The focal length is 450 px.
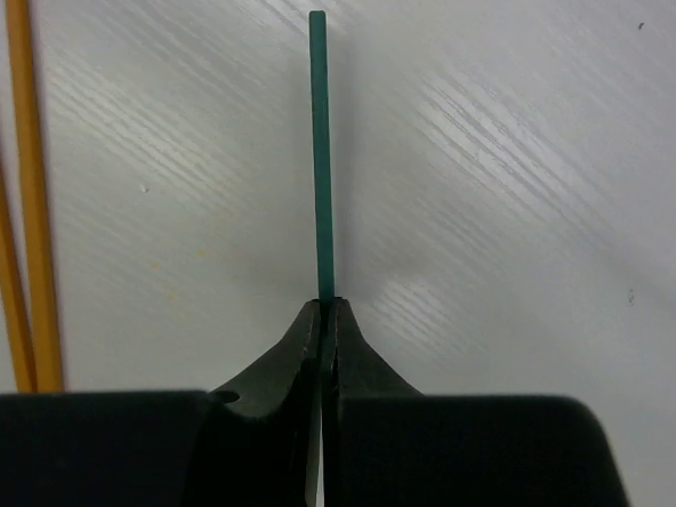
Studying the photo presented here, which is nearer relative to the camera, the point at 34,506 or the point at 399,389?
the point at 34,506

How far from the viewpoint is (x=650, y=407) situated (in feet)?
0.554

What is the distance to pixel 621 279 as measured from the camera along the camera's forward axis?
147 millimetres

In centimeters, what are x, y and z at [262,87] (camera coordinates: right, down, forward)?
(-2.1, -4.6, 12.4)

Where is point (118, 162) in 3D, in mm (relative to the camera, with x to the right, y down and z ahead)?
(-65, -27, 133)

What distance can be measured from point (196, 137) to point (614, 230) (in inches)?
5.16

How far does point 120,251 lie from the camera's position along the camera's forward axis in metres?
0.145

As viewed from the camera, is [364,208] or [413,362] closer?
[364,208]

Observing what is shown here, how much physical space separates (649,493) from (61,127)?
0.260 metres

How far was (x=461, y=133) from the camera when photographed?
129 millimetres

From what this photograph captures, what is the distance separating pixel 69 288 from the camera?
0.151 m

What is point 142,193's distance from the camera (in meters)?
0.137

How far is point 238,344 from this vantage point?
0.522 ft

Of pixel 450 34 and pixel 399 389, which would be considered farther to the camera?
pixel 450 34

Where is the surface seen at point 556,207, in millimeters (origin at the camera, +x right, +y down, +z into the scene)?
(67, -14, 137)

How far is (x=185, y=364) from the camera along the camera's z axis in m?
0.163

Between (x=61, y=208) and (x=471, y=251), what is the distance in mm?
129

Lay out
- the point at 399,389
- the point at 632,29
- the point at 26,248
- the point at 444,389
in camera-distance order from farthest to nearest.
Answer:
the point at 444,389 → the point at 26,248 → the point at 632,29 → the point at 399,389

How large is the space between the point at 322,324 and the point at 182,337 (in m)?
0.064

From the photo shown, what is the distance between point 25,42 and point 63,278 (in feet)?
0.234

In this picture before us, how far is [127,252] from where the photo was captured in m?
0.145

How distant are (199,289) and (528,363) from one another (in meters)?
0.118

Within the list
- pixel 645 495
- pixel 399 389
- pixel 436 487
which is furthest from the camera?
pixel 645 495
